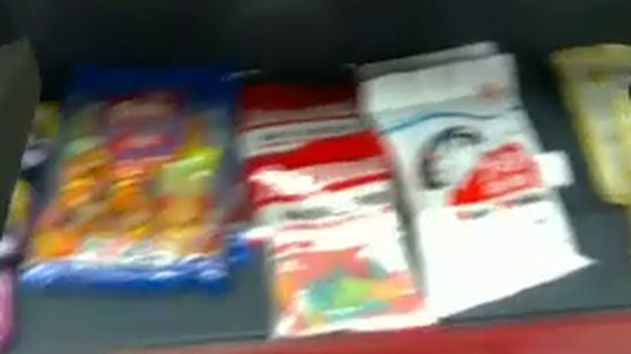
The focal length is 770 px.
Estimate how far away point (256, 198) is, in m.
0.65
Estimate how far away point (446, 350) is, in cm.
61.6
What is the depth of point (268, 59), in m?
0.78
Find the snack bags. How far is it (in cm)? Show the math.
Position in the image: (308, 200)
Edge pixels: (313, 142), (354, 330)
Size in the image = sqrt((354 - 313)**2 + (330 - 142)**2) = 192 px
Actual size ~ 16.2 cm
Depth = focal length * actual size / size in the image = 770 * 16.2 / 192 = 65.0 cm
